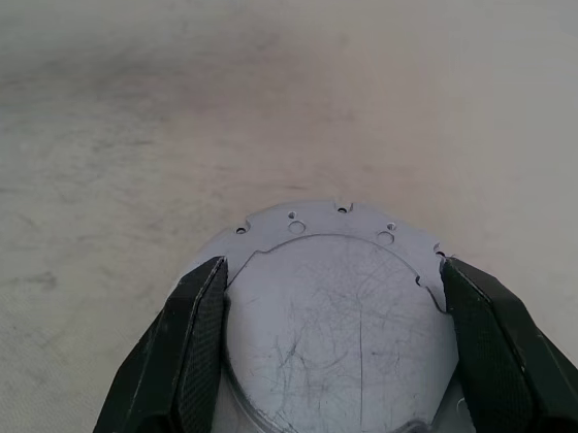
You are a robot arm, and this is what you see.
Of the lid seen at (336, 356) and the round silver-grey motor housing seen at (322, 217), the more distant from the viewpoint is the round silver-grey motor housing.
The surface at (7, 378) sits 0.109 m from the camera.
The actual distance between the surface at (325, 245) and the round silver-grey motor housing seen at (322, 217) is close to 0.012 m.
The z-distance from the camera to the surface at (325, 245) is 0.109 m.
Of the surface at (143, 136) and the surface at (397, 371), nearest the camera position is the surface at (397, 371).
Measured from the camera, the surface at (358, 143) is 0.175 m away.
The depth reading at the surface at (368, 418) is 0.081 m.
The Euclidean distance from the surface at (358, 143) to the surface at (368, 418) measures 0.119 m.
